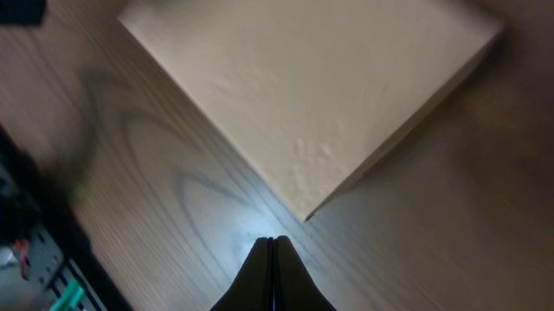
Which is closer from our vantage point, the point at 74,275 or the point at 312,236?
the point at 312,236

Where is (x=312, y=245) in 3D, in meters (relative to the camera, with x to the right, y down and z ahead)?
(0.035, 0.085, 0.259)

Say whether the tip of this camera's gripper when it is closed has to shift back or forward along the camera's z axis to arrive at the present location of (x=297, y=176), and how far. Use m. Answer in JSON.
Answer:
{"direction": "forward", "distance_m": 0.065}

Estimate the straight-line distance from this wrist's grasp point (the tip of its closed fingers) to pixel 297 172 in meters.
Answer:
0.07

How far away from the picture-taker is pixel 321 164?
156mm

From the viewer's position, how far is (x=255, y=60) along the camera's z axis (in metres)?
0.17

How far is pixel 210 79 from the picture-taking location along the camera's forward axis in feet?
0.60

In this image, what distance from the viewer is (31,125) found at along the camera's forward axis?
41.0 centimetres

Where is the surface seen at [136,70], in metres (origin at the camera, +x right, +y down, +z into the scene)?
(-0.170, -0.104, 0.345)

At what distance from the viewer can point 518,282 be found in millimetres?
206

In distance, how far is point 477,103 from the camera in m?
0.22

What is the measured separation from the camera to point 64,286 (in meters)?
0.34

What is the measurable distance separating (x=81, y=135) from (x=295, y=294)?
410 millimetres

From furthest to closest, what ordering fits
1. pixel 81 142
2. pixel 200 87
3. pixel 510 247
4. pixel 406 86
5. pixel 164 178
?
1. pixel 81 142
2. pixel 164 178
3. pixel 510 247
4. pixel 200 87
5. pixel 406 86

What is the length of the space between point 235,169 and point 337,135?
0.520 feet

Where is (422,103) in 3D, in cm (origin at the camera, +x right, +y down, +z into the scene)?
(7.5, -2.6, 14.1)

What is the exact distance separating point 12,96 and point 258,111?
1.560 feet

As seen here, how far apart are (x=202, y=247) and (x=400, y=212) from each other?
7.90 inches

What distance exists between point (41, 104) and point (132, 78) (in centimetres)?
17.4

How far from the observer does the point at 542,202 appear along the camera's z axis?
0.20 meters

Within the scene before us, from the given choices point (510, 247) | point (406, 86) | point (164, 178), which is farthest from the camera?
point (164, 178)

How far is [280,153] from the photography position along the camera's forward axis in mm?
163

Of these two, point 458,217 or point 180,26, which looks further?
point 458,217

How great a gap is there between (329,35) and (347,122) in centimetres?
5.1

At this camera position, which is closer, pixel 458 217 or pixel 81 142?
pixel 458 217

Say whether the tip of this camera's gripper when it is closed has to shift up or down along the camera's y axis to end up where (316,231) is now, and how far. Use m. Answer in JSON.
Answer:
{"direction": "down", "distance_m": 0.037}

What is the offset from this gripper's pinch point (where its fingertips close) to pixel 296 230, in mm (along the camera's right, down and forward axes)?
(21, 37, 170)
